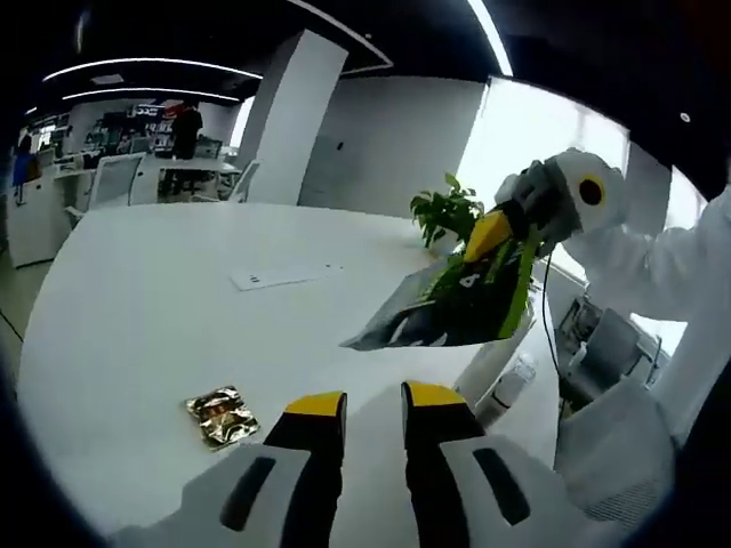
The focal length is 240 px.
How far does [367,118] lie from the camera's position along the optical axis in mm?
2825

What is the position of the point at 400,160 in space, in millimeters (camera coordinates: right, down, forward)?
(363, -1359, 2658)

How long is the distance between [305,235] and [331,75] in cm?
278.5

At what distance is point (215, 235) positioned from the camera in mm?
516

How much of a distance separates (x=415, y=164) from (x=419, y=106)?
0.810 meters

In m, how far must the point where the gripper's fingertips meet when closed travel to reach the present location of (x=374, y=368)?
0.214

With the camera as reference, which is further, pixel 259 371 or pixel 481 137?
pixel 481 137

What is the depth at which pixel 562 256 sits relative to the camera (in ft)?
5.913

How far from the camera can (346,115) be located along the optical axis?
9.833 feet

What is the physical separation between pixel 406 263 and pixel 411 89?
287.4 cm

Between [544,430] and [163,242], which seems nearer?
[544,430]

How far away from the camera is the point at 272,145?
2.280m

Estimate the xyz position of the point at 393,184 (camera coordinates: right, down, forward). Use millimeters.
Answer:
(282, -1076, 2760)

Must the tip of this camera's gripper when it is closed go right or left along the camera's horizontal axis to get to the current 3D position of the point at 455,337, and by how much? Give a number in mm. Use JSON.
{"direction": "right", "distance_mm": 54}

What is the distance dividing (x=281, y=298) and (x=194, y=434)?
0.905 feet

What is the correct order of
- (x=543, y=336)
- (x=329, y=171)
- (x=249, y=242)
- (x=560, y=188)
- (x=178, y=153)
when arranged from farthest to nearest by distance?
(x=329, y=171) → (x=178, y=153) → (x=543, y=336) → (x=249, y=242) → (x=560, y=188)

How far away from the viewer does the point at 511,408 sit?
1.002 ft

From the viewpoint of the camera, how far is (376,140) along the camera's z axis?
2.797 meters

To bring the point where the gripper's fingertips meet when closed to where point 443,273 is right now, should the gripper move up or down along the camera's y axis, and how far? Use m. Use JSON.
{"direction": "up", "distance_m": 0.051}

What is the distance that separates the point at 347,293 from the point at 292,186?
106.52 inches

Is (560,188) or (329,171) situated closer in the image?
(560,188)

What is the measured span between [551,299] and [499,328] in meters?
2.400

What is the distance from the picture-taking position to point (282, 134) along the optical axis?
228.7cm

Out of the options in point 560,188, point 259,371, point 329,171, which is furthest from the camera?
point 329,171

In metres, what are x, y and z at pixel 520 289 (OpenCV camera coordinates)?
(0.091, 0.009, 0.126)

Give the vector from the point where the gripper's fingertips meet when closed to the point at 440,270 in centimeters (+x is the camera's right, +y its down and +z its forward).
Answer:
(5.7, -5.4, 5.9)

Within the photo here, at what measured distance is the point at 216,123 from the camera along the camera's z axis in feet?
12.991
